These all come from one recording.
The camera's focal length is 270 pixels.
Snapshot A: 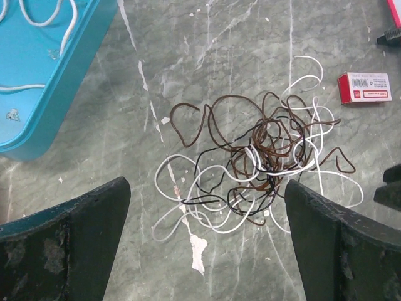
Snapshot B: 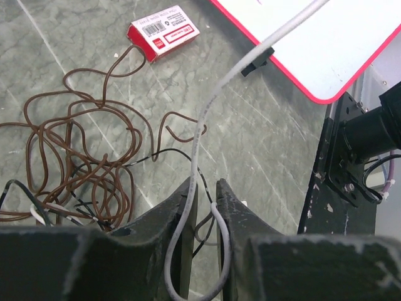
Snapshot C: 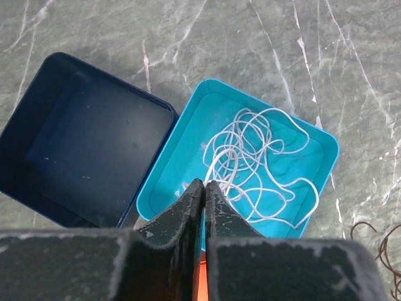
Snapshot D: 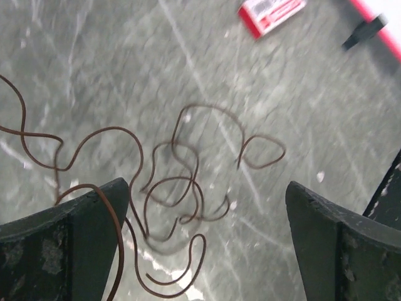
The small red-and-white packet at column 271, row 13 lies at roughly 10.7 inches from the camera.
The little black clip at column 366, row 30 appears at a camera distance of 10.9 inches.
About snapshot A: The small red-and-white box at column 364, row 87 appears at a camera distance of 12.8 inches.
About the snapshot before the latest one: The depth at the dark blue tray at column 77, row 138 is 15.3 inches.
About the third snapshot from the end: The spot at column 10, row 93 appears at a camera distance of 7.6 inches.
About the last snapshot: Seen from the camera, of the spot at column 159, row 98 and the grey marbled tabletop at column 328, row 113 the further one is the grey marbled tabletop at column 328, row 113.
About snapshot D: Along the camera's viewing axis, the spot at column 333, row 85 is 12.0 inches out.
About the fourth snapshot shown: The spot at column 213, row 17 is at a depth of 10.7 inches.
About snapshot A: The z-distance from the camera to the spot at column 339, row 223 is 3.3 inches.
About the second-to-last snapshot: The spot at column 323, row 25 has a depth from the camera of 14.6 inches.
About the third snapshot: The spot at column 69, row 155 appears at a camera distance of 15.3 inches.
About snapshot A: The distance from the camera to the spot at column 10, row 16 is 9.5 inches.
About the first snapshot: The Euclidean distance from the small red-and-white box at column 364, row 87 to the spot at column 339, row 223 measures 12.1 inches.
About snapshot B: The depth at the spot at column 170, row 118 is 9.9 inches.
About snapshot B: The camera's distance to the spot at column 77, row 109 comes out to 8.3 inches.
